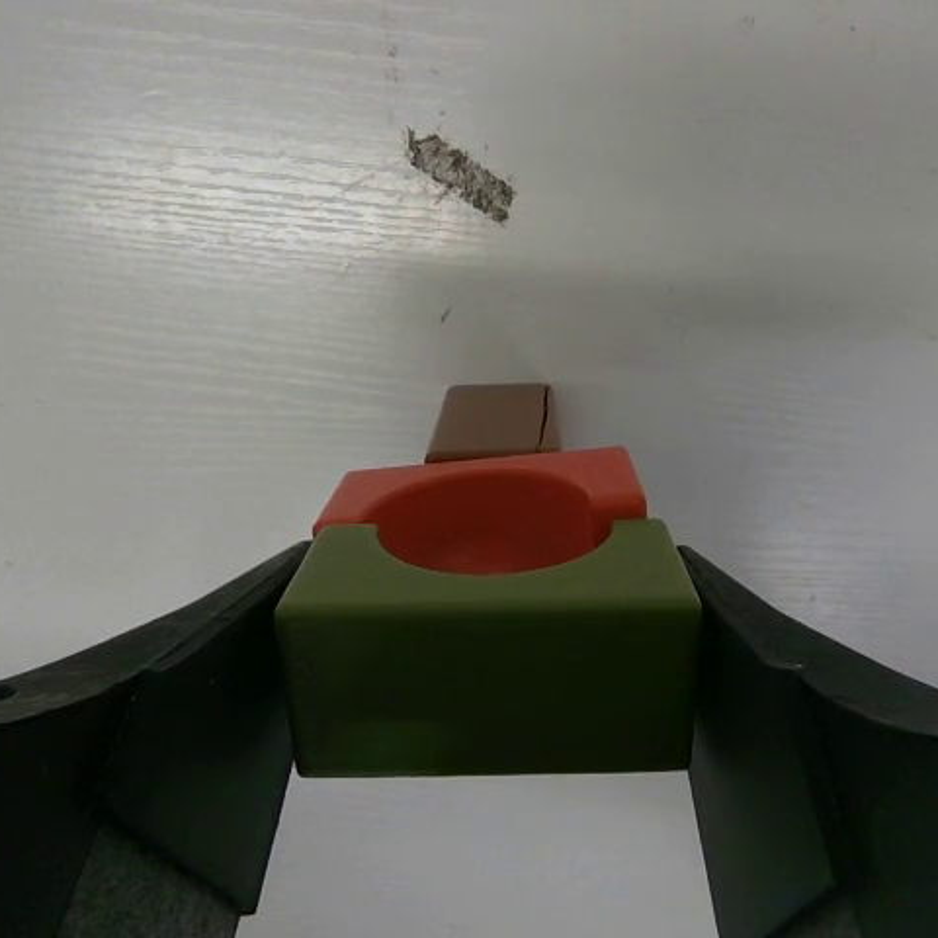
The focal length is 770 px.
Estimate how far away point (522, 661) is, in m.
0.11
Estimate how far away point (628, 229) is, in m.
0.20
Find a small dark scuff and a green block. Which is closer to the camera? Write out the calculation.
Small dark scuff: pixel (432, 155), depth ≈ 19.6 cm
Green block: pixel (557, 669), depth ≈ 10.7 cm
Comparison: 10.7 < 19.6
Closer: green block
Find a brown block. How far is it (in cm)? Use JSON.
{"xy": [489, 421], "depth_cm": 18.3}
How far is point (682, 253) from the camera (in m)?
0.20
